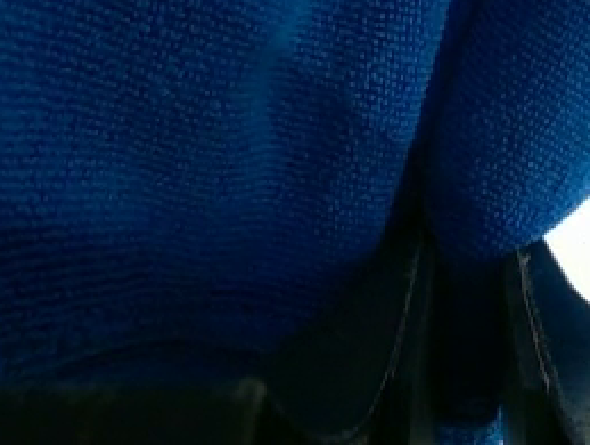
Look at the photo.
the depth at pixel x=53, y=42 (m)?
0.092
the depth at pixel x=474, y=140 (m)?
0.122
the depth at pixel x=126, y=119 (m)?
0.100
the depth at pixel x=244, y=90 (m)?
0.108
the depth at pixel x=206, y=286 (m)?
0.117
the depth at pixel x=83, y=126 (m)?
0.097
